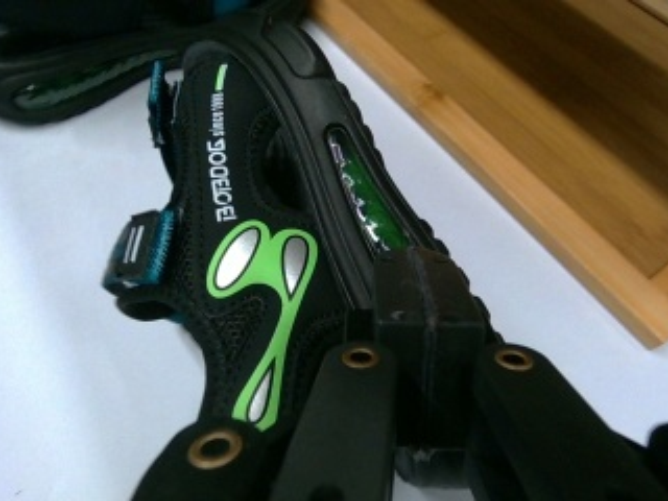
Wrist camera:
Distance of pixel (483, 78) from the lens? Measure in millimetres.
261 mm

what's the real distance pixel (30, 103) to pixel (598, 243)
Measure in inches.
10.8 in

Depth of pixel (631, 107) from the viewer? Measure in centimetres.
25.2 cm

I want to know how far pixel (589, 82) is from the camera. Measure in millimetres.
263 mm

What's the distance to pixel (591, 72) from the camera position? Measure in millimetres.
267 mm

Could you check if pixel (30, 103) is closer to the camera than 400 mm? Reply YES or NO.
YES

